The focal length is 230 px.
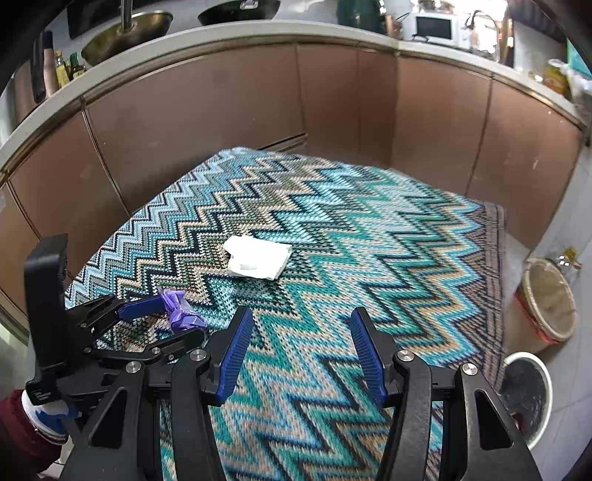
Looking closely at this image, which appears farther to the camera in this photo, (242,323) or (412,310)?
(412,310)

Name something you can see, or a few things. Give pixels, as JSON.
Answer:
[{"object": "white bin", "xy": [527, 394]}, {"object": "tan basket", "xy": [547, 299]}]

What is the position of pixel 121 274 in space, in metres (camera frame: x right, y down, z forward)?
(-0.264, 0.033, 0.257)

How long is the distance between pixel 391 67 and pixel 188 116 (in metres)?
0.887

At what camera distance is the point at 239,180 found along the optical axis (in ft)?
1.261

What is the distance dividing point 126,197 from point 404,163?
120.5 centimetres

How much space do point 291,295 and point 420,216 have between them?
0.206 m

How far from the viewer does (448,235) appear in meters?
0.253

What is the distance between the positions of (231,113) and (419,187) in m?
0.467

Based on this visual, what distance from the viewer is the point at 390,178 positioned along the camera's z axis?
1.088 ft

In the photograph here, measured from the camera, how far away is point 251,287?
0.760 feet

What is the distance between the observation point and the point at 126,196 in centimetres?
40.8

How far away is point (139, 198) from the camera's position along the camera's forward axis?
0.437 m

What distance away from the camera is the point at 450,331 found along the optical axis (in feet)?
0.565

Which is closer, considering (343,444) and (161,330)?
(343,444)

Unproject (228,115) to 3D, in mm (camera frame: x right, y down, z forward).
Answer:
(-183, -342, 476)

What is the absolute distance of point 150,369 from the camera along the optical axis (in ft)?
0.223

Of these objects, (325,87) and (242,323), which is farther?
(325,87)
